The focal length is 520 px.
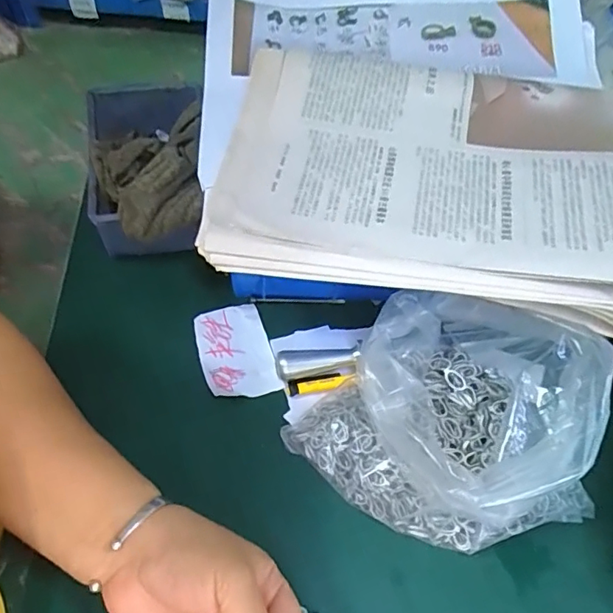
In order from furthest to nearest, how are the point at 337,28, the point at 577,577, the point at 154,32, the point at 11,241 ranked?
the point at 154,32 > the point at 11,241 > the point at 337,28 > the point at 577,577

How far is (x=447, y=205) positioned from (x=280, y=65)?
17.2 cm

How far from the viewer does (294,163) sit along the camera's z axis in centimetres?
35.8

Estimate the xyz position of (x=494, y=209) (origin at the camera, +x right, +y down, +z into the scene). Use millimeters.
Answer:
(115, -59, 335)

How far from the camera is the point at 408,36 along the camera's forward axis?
1.419ft

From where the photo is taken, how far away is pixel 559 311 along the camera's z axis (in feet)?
1.027

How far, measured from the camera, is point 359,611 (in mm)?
303

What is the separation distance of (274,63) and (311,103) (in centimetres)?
5.5

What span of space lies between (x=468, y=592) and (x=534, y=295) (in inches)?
7.36

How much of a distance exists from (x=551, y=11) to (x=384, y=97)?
16.5cm

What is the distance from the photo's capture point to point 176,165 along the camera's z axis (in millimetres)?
384

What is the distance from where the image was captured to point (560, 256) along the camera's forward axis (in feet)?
1.013

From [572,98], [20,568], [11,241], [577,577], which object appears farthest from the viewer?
[11,241]

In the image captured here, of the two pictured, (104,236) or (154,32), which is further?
(154,32)

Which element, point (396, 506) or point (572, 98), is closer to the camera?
point (396, 506)

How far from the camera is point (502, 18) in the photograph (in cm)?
43.5

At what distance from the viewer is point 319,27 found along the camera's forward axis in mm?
433

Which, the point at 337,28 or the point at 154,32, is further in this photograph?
the point at 154,32

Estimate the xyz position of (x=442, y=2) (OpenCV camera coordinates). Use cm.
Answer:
(10.5, -23.5, 43.6)

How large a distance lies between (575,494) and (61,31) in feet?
8.402

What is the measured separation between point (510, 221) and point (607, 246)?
0.178ft

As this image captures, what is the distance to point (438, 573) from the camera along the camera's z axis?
12.58 inches

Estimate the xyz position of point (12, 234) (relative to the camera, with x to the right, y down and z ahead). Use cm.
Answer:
(-77.4, -18.6, 137.4)
